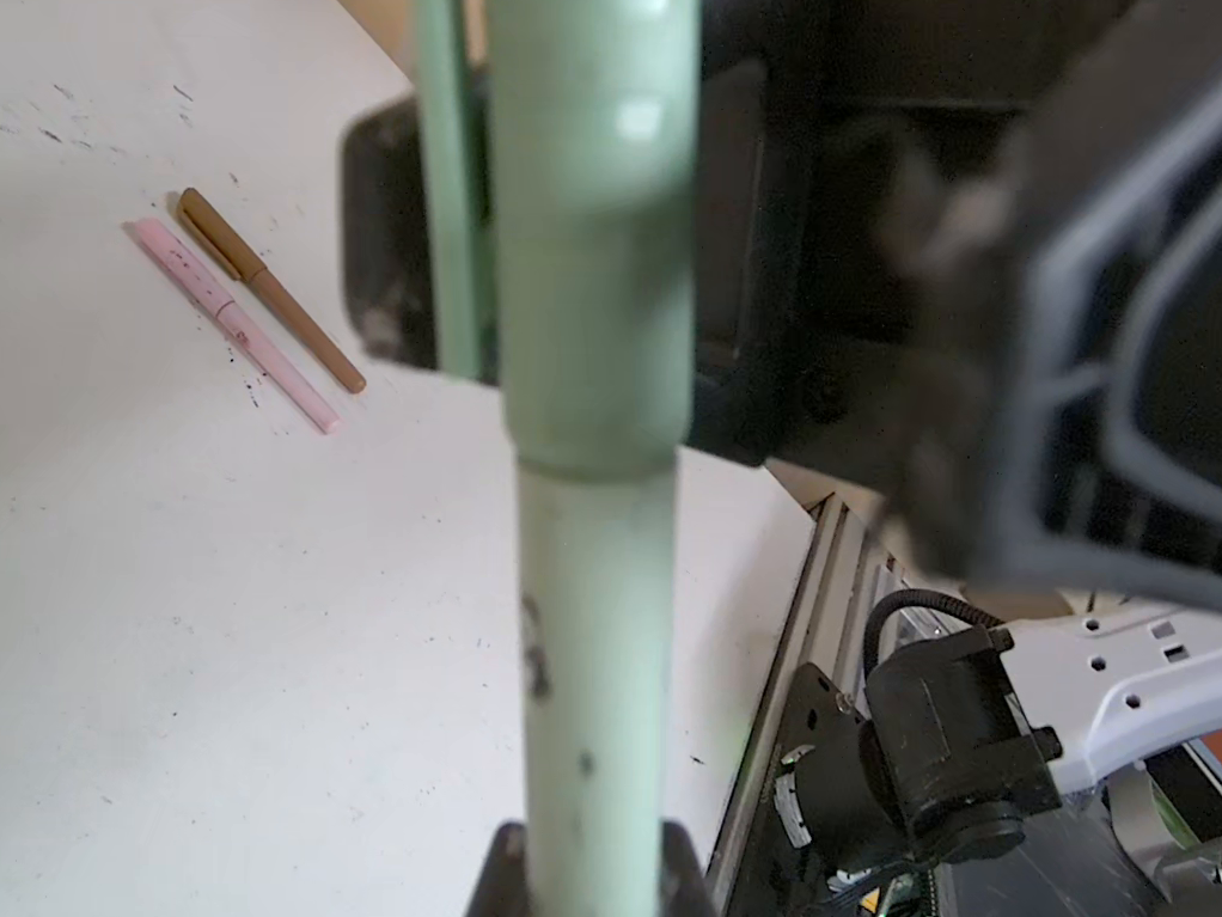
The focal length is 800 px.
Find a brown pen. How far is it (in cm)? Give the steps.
Position in the image: (215, 232)
Edge pixels: (179, 197), (361, 391)
Span in the image = √((361 - 179)² + (391 - 197)²) = 266 px
Actual span ≈ 13.7 cm
Depth = focal length · actual span / span in the image = 800 · 13.7 / 266 = 41.2 cm
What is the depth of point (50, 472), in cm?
31.6
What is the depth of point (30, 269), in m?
0.361
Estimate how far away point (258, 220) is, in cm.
46.9
